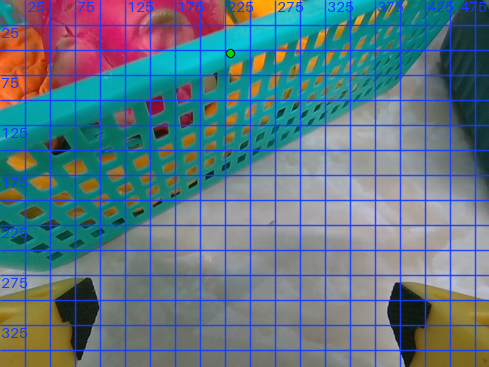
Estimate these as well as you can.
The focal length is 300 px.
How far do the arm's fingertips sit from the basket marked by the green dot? about 2.8 in
